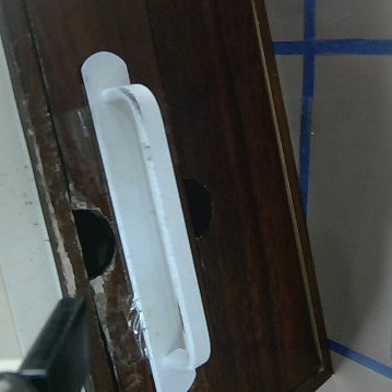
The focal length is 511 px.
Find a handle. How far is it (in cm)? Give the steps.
Position in the image: (145, 247)
Endpoints: (112, 53), (188, 390)
Apparent size = sqrt((188 - 112)^2 + (390 - 53)^2) = 345 px
True size: about 20.1 cm
Distance from the camera = focal length * true size / apparent size = 511 * 20.1 / 345 = 29.8 cm
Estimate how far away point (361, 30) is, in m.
0.336
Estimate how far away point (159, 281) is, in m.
0.290
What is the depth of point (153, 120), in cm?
26.4
